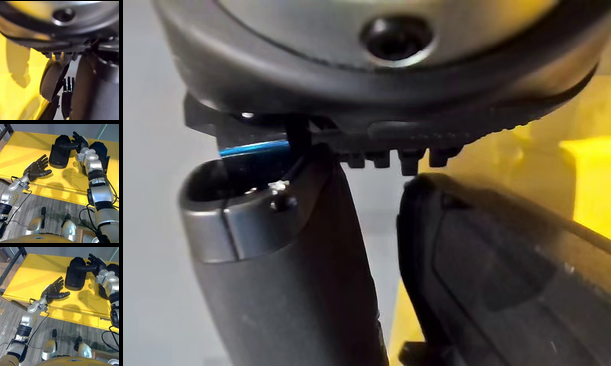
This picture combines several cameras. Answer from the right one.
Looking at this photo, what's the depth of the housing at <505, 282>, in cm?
It's roughly 9.6 cm from the lens.

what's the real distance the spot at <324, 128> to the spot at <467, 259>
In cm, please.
Somewhere around 9.5 cm.

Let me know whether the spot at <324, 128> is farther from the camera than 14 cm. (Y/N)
N.

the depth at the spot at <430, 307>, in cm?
15.3 cm from the camera.

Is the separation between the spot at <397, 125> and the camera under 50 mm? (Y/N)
N.

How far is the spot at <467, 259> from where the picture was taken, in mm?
Around 116 mm.

